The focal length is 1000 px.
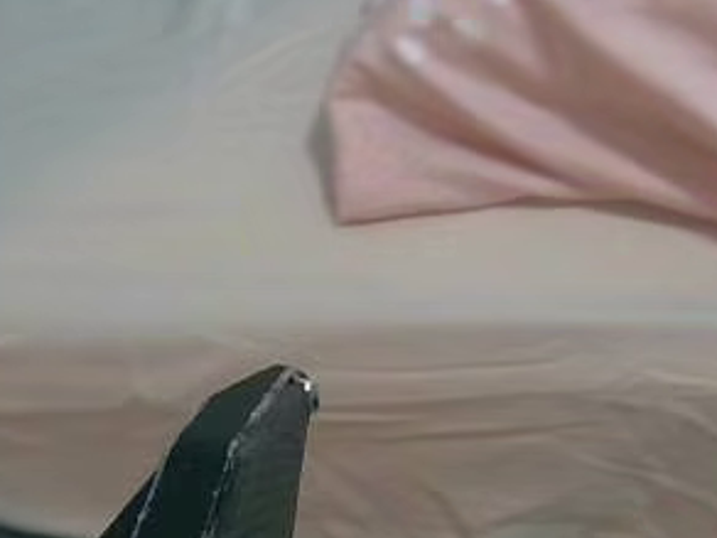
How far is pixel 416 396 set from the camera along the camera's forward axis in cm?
45.0

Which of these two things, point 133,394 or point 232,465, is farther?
point 133,394

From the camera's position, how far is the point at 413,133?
47.1 centimetres

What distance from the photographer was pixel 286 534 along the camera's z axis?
0.103 metres

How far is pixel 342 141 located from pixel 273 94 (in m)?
0.113

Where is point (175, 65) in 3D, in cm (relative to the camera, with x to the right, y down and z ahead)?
(-10.7, -12.1, 61.7)

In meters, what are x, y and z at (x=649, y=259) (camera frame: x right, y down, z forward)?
(0.131, -0.005, 0.439)

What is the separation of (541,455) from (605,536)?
84mm

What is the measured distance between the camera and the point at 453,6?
0.446 metres

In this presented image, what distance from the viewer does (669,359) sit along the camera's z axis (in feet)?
1.382

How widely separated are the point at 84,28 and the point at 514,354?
0.382 meters

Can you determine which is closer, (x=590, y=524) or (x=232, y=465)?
(x=232, y=465)

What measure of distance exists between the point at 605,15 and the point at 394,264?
0.145 meters

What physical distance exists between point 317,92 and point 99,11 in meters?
0.191

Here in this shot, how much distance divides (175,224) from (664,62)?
253 millimetres

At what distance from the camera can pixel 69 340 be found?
1.604 ft

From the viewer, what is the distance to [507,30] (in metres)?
0.438

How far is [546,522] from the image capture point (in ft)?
1.662

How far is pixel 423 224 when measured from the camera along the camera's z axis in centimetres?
47.5

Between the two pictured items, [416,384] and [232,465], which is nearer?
[232,465]

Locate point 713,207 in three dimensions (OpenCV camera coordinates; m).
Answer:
(0.157, -0.027, 0.428)
